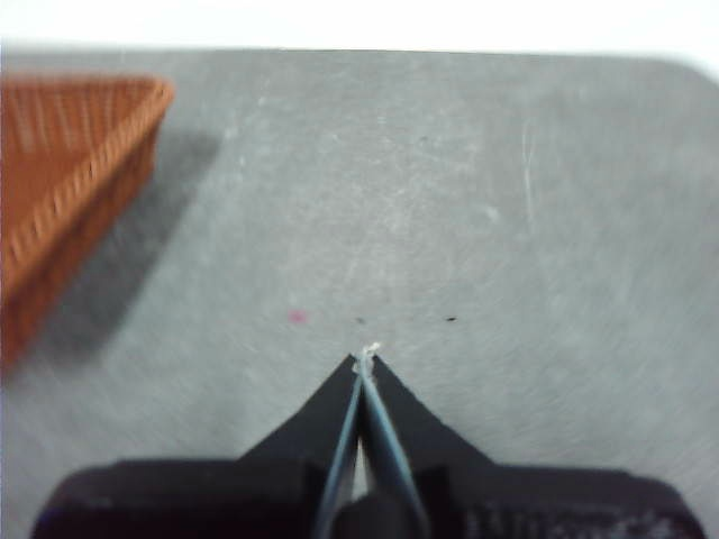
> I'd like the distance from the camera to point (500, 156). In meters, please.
0.446
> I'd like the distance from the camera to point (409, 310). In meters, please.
0.300
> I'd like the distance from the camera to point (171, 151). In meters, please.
0.447
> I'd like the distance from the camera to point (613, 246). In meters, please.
0.348
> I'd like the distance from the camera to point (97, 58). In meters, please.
0.627
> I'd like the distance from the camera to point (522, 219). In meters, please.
0.372
